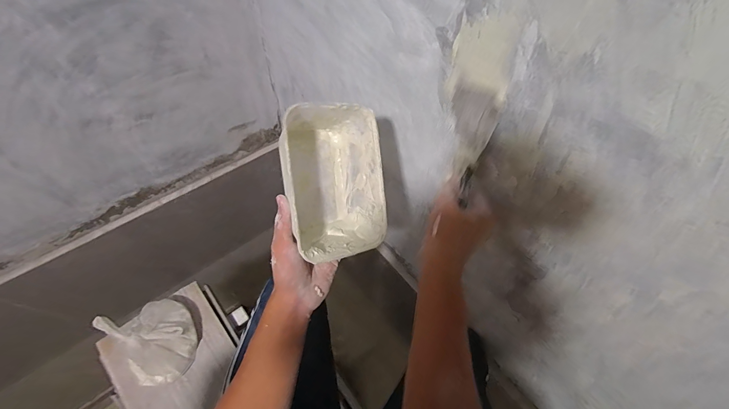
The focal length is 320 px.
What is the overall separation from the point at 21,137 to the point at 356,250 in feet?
2.22

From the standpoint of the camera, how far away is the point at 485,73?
0.34m

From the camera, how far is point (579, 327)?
442 mm

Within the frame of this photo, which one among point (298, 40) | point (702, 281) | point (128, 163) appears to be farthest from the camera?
point (128, 163)

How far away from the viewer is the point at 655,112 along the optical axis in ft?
0.81

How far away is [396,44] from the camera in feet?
1.37

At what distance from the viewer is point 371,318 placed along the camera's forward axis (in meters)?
1.67

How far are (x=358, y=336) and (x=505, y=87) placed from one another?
1572mm

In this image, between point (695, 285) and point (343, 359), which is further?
point (343, 359)

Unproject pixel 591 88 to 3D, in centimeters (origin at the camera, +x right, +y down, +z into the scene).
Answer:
(19.1, -9.8, 27.2)

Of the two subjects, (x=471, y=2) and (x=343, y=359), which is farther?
(x=343, y=359)

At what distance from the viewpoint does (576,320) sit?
17.24 inches

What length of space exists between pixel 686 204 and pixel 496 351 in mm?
515

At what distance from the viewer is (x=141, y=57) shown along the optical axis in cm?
61.0

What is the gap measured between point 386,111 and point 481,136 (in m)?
0.18

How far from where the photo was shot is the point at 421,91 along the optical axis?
0.43 meters

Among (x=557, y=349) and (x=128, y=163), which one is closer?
(x=557, y=349)

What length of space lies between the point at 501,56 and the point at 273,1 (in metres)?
0.49

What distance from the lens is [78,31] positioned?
1.722 ft

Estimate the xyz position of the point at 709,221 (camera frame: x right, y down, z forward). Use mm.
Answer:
(274, 13, 256)

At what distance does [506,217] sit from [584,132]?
6.33 inches

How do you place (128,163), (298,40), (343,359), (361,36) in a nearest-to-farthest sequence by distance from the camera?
(361,36), (298,40), (128,163), (343,359)

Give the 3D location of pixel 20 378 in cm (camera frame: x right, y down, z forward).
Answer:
(-116.1, 58.6, 108.9)
